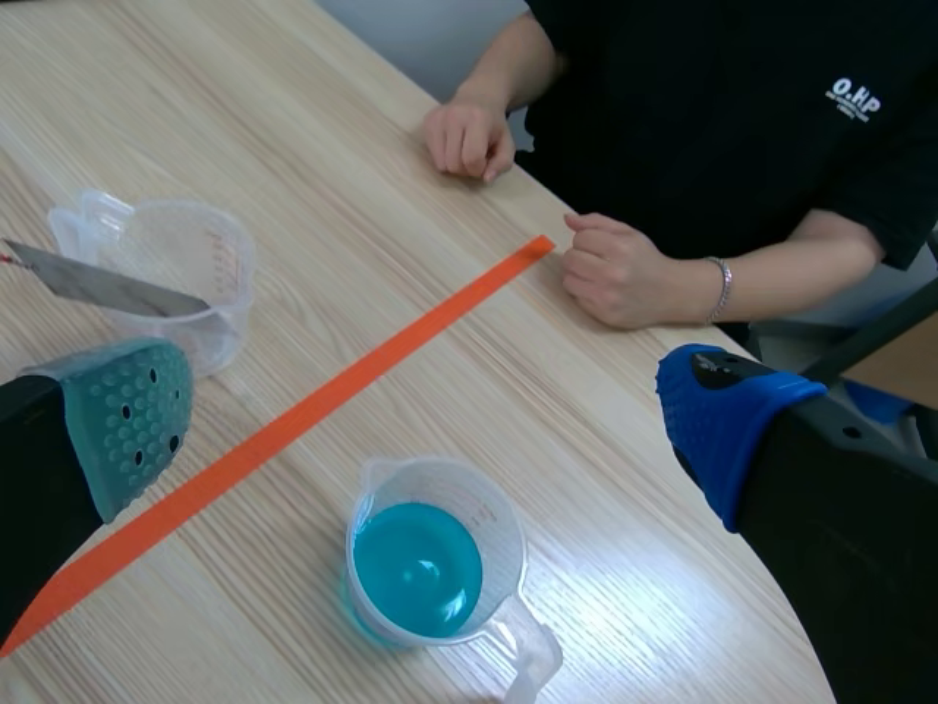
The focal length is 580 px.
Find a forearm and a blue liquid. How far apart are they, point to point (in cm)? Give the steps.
Forearm: at (519, 66), depth: about 63.7 cm
Blue liquid: at (418, 561), depth: about 34.3 cm
Difference in the image plane: about 44.9 cm
Depth difference = 63.7 - 34.3 = 29.4 cm
Distance = sqrt(difference in the image plane^2 + depth difference^2) = sqrt(44.9^2 + 29.4^2) = 53.7 cm
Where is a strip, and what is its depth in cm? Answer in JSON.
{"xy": [79, 578], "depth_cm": 30.3}
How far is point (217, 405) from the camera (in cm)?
37.8
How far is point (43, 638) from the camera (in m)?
0.285
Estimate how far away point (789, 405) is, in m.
0.082
